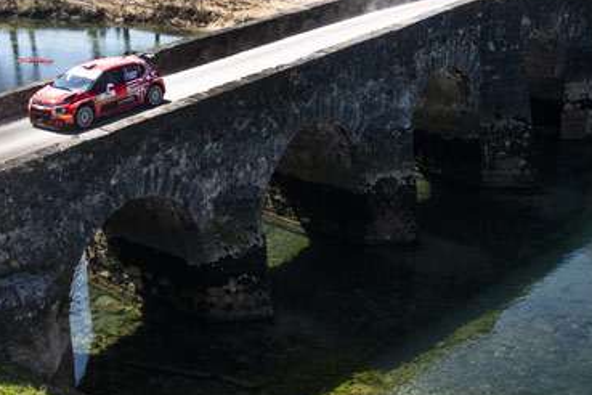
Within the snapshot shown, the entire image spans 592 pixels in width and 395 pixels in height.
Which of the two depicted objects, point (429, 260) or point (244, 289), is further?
point (429, 260)

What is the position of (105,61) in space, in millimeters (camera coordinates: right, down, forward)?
(-4629, -3289, 22149)

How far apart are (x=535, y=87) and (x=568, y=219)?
8.93m

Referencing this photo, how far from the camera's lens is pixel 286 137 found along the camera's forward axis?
939 inches

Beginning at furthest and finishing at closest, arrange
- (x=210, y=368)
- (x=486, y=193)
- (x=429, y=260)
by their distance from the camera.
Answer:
(x=486, y=193), (x=429, y=260), (x=210, y=368)

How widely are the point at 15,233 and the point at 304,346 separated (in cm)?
831

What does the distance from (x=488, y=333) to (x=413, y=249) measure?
205 inches

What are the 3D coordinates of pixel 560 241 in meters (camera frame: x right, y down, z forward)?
(8.26, 1.37, 29.87)

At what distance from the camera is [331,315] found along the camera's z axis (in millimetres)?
24475

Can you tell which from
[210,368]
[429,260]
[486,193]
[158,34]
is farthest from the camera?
[158,34]

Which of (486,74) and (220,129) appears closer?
(220,129)

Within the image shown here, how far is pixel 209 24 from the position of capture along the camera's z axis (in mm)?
53603

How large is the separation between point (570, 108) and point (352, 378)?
20.8 meters

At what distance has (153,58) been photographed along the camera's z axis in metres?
25.6

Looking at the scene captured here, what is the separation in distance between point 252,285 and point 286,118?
4.31 meters

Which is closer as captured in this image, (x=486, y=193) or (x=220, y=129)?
(x=220, y=129)

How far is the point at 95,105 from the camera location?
21415 mm

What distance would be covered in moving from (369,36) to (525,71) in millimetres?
10648

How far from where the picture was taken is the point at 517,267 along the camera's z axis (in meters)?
27.9

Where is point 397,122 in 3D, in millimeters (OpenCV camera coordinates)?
(3016, -2243, 28075)

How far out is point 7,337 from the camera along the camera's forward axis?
1688cm

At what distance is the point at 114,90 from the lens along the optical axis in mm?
21807

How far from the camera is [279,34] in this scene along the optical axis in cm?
2995
